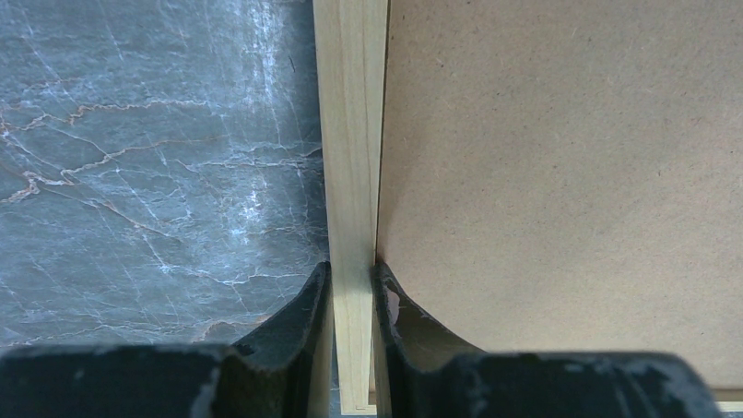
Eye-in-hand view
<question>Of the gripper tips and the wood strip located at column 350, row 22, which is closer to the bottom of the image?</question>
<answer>The gripper tips are closer to the bottom edge than the wood strip located at column 350, row 22.</answer>
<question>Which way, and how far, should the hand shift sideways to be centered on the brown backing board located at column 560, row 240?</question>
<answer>Best guess: 7.6 centimetres to the right.</answer>
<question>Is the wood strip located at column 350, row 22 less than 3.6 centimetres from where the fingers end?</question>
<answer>no</answer>
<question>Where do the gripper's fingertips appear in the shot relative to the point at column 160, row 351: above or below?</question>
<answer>The gripper's fingertips appear above the point at column 160, row 351 in the shot.</answer>
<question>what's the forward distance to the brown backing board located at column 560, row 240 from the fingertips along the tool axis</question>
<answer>Close to 0.6 centimetres.</answer>
